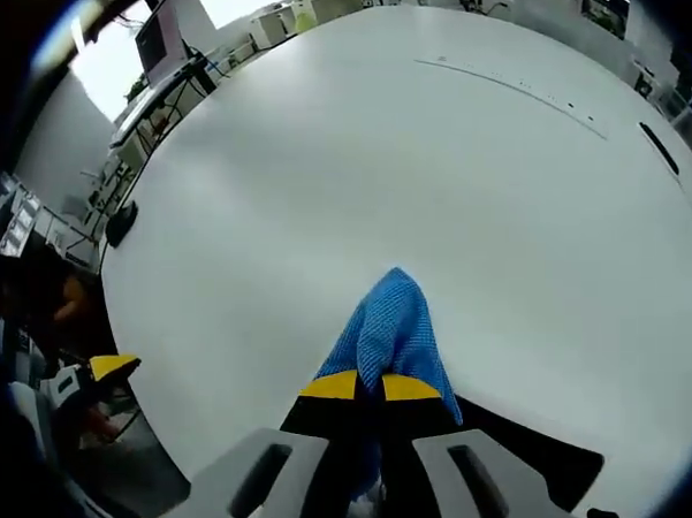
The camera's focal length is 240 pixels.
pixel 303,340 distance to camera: 14.4 centimetres
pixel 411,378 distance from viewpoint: 8.8 centimetres
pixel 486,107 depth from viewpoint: 18.3 centimetres
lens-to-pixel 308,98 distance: 24.8 centimetres
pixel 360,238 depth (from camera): 16.0 centimetres
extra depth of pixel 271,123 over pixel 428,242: 9.7 centimetres
